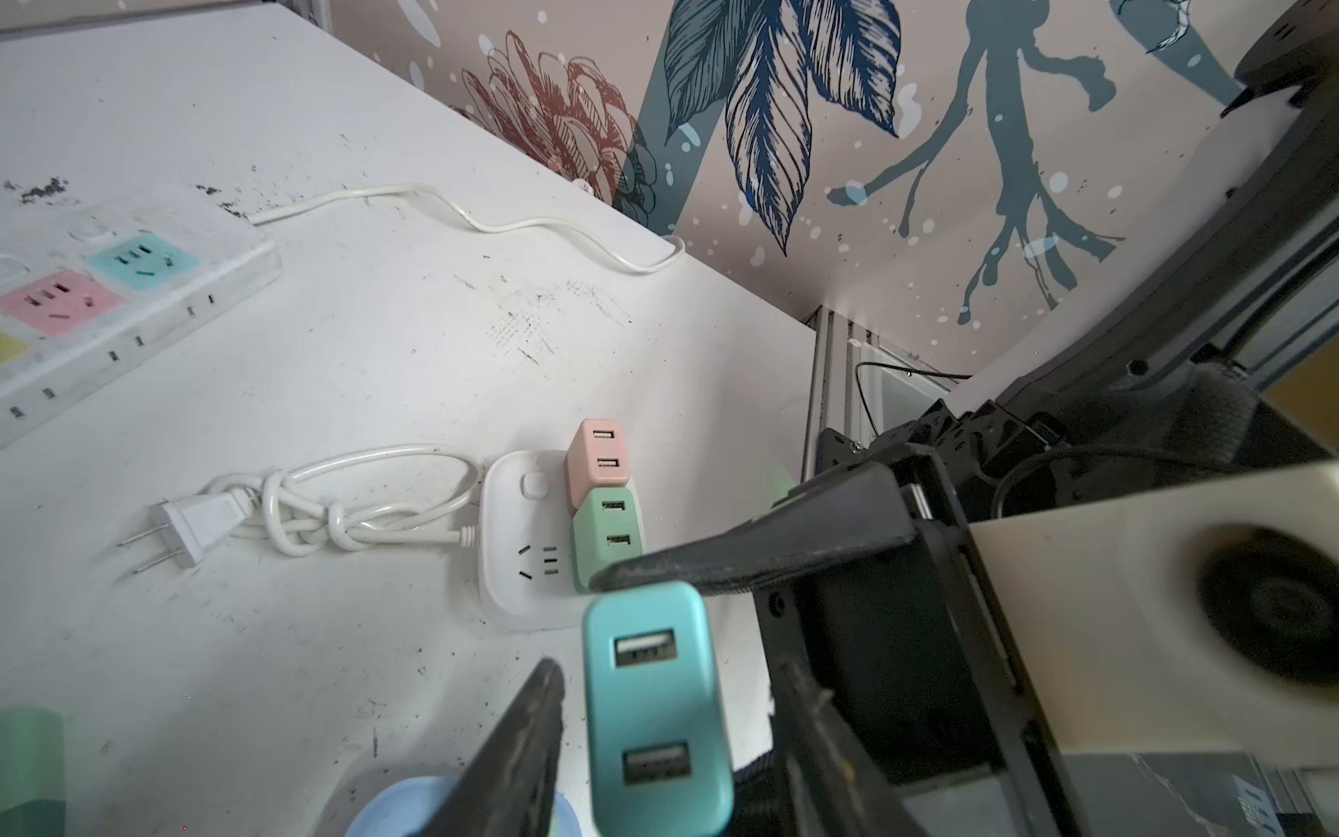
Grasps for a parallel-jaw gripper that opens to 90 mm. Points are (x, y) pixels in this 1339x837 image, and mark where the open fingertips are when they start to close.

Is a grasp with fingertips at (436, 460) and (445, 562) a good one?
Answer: No

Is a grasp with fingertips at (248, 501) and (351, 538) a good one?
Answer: No

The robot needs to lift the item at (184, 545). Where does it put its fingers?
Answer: [[298, 474], [303, 570]]

